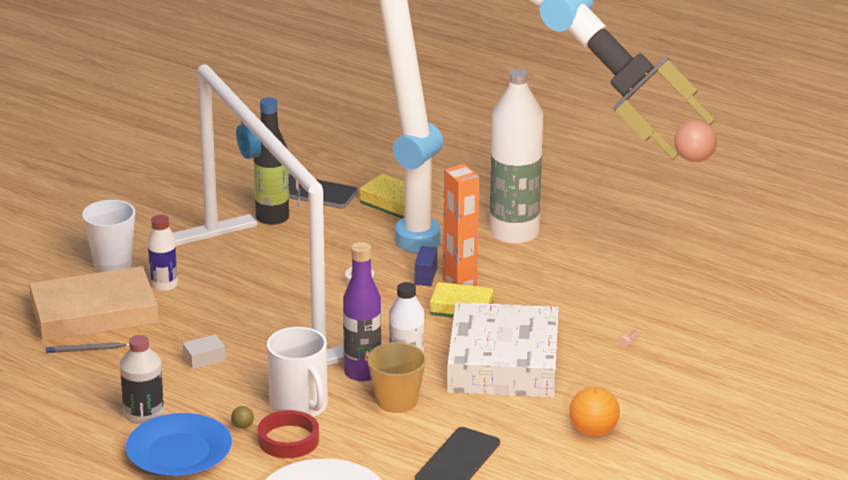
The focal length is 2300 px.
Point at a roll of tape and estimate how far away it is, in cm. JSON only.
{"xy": [288, 447], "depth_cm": 346.5}
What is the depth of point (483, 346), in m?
3.64
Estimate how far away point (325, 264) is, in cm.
395.8
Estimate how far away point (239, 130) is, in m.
3.79
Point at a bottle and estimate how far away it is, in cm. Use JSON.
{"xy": [270, 173], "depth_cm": 401.8}
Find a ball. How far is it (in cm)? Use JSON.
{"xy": [242, 417], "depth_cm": 351.9}
